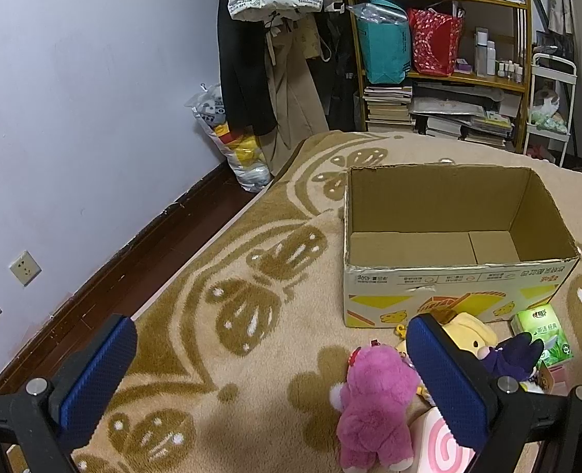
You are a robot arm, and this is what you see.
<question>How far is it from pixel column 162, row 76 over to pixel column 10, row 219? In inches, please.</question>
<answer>about 29.1 in</answer>
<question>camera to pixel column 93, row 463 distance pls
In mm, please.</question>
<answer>about 228 mm</answer>
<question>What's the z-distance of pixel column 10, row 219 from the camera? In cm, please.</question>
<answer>about 67.6 cm</answer>
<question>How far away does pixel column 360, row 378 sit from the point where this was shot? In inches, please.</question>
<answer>about 9.5 in</answer>
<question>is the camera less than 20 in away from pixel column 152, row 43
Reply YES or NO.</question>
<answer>NO</answer>
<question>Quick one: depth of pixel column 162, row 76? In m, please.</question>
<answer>about 1.014 m</answer>
